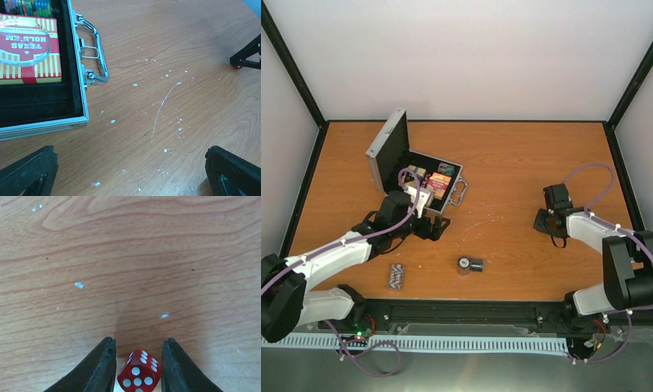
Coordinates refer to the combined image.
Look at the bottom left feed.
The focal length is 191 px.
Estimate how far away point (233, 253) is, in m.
0.091
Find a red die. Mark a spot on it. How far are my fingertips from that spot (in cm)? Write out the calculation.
Where the fingertips would meet: pixel (141, 345), depth ≈ 9.6 cm
Red die: pixel (139, 375), depth ≈ 8.2 cm
Ahead = object depth - fingertip depth = 8.2 - 9.6 = -1.4 cm
Right of the fingertips ≈ -0.1 cm
Down from the fingertips ≈ 0.8 cm
Distance = √(ahead² + right² + down²) = √((-1.4)² + (-0.1)² + 0.8²) = 1.6 cm
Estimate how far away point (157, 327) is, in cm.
9.6
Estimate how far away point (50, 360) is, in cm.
10.4
